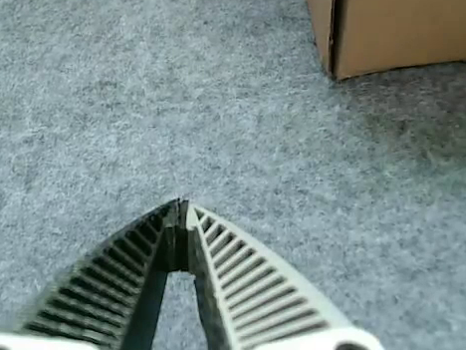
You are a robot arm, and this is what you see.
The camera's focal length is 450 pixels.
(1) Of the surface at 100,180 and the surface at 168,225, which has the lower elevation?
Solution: the surface at 100,180
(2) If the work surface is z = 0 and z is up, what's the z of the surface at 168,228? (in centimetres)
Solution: 4.0 centimetres
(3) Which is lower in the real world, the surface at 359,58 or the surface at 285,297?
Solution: the surface at 359,58
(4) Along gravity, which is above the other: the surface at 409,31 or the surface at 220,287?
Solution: the surface at 220,287
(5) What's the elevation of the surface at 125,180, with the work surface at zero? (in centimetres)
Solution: 0.0 centimetres
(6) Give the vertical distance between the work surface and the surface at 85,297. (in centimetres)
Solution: 6.5 centimetres
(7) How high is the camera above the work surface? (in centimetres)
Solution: 15.2 centimetres
